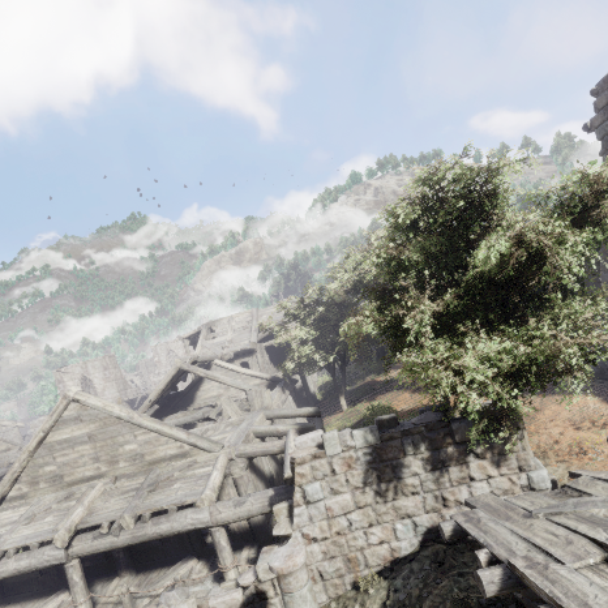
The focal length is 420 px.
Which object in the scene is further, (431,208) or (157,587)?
(157,587)

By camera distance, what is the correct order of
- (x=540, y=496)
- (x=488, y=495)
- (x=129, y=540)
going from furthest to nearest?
(x=129, y=540) > (x=488, y=495) > (x=540, y=496)

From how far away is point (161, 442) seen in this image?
13.0 metres

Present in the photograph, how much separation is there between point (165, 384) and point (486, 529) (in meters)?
19.7

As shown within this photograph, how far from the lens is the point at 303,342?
24.3 m

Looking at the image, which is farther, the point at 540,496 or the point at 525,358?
the point at 525,358

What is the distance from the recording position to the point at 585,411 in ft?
39.5

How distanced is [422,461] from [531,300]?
3.95 m

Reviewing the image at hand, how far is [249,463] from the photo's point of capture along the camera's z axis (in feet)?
43.6

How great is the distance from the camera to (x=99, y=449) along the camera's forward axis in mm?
13204

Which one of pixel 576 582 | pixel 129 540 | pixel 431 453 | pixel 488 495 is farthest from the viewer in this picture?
pixel 129 540

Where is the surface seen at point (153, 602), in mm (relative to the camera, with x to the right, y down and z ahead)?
(-4224, 8385, 10794)

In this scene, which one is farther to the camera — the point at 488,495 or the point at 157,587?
the point at 157,587

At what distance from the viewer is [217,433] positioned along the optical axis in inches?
650

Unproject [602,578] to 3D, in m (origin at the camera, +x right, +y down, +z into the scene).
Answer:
(2.96, 2.74, 3.94)

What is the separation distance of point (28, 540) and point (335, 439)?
31.4ft

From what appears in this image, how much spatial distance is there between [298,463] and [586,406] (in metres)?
9.36

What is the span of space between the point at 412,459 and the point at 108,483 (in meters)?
9.92

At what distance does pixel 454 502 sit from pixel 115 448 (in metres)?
10.5

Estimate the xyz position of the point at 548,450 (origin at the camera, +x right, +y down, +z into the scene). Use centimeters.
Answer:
(631, 385, 1055)

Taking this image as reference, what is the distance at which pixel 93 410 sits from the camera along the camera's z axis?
13.2m

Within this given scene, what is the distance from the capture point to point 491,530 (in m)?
5.66

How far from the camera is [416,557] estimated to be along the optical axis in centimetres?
791
